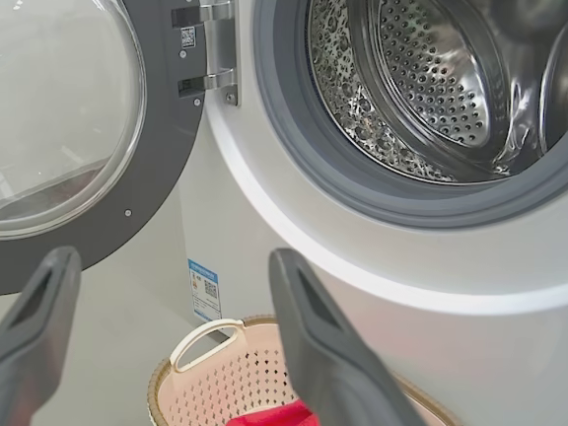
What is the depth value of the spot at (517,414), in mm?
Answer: 517 millimetres from the camera.
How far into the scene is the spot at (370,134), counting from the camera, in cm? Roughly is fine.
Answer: 57 centimetres, roughly.
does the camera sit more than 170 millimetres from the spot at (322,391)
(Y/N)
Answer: N
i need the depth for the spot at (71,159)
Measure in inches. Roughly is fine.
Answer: About 19 inches from the camera.
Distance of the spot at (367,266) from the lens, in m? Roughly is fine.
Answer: I'd estimate 0.57 metres.
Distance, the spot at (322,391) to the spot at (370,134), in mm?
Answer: Close to 497 millimetres.
